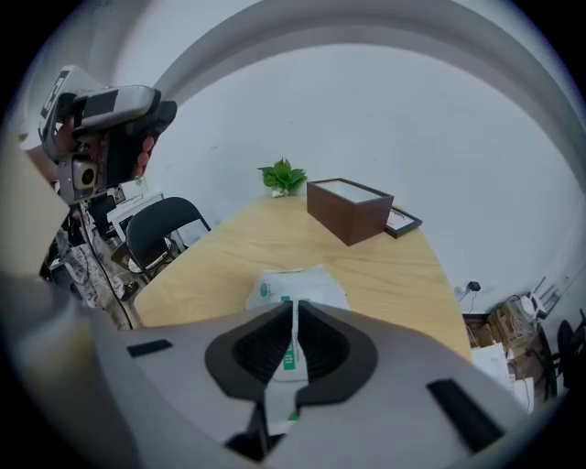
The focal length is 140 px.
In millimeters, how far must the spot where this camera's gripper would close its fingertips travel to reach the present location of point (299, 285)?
71

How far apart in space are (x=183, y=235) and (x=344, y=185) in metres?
1.685

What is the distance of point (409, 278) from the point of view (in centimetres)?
20.4

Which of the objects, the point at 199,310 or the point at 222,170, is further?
the point at 222,170

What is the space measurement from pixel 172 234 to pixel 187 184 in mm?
883

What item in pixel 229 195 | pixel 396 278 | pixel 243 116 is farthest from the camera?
pixel 229 195

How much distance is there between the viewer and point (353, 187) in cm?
37.8

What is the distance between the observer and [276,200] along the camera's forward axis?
56.9 cm

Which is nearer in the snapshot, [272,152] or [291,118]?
[291,118]

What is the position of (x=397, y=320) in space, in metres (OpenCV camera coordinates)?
(0.147, 0.123, 0.152)

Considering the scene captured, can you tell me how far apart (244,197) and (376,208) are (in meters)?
0.647

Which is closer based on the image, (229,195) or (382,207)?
(382,207)

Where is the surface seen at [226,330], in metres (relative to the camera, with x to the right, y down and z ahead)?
(-0.035, 0.050, 0.059)

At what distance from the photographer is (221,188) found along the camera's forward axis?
74.3 centimetres

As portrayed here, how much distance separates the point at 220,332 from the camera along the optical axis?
5.7cm

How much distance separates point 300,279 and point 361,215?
0.176 metres

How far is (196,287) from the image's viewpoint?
0.223 meters

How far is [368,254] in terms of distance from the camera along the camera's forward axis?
268 mm

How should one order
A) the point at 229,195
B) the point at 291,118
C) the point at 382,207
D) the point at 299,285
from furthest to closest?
1. the point at 229,195
2. the point at 291,118
3. the point at 382,207
4. the point at 299,285

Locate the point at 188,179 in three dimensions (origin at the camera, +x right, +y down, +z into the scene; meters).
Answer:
(-0.769, -0.390, 0.817)

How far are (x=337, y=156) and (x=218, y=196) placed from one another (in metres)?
0.713

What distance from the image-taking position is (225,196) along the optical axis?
76.2cm

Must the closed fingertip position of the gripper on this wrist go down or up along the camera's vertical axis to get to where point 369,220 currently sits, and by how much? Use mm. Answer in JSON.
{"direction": "up", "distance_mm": 83}

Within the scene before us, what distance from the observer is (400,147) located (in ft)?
1.178

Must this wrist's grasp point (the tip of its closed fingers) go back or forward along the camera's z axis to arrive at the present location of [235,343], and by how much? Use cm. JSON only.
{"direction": "back", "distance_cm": 5.7}

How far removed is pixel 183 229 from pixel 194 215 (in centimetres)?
77.7

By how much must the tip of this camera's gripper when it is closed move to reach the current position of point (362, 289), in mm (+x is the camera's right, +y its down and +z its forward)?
(116, 38, 96)
